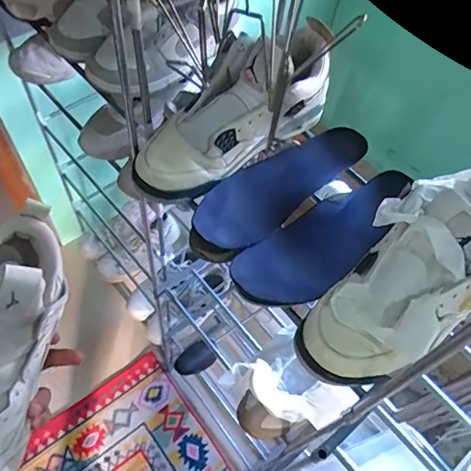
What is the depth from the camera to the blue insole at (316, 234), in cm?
53.9
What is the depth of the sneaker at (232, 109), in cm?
55.8
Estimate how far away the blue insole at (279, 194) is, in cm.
57.0
